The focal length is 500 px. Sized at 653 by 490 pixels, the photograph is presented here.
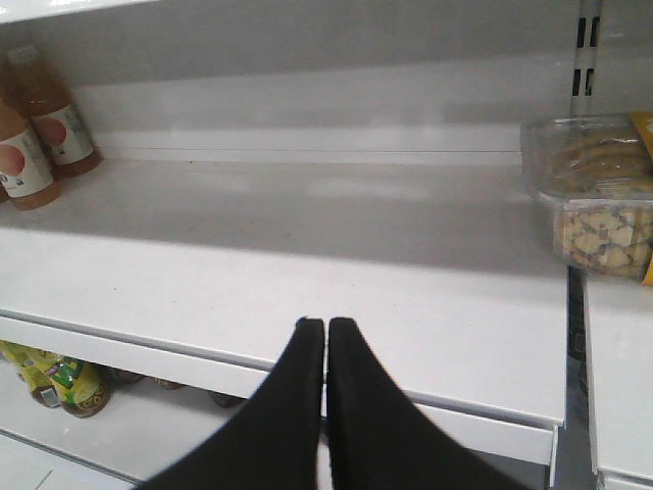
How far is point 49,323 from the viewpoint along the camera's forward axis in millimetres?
523

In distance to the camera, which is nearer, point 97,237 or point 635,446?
point 635,446

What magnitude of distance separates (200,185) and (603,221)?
0.52 m

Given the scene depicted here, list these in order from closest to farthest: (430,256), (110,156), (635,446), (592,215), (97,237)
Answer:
(635,446) < (592,215) < (430,256) < (97,237) < (110,156)

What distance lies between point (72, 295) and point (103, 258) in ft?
0.20

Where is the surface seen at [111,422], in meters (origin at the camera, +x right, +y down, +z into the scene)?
(-0.329, 0.293, 0.770)

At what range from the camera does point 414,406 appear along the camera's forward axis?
8.0 cm

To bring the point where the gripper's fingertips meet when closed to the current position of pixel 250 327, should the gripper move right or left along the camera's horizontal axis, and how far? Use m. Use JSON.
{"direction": "left", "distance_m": 0.068}

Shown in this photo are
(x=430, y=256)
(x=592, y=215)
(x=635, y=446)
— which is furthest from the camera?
(x=430, y=256)

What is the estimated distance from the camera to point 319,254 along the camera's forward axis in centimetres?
52.1

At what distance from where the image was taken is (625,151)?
41.8 centimetres

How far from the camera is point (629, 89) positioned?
1.659 ft

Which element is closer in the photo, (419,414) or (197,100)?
(419,414)

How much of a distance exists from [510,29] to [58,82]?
0.67 m

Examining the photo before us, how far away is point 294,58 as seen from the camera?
0.63 m

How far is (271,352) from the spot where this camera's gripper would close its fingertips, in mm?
299

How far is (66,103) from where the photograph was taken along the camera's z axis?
2.599 ft

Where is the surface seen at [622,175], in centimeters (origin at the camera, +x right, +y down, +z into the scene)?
(22.6, -4.2, 38.9)

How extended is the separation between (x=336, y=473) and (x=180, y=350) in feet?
1.28

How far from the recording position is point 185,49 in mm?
683

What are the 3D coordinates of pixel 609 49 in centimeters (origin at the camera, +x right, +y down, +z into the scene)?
(27.4, -17.6, 49.3)

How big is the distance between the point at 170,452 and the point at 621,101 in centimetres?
70.5

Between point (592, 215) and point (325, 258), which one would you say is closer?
point (592, 215)

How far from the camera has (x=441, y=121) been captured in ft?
1.99

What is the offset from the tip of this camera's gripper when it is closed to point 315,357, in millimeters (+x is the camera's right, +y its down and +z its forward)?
(-2, -6, -26)

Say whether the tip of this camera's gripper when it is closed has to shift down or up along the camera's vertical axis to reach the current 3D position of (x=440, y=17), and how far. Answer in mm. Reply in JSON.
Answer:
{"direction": "up", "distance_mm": 255}

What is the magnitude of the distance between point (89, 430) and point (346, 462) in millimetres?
839
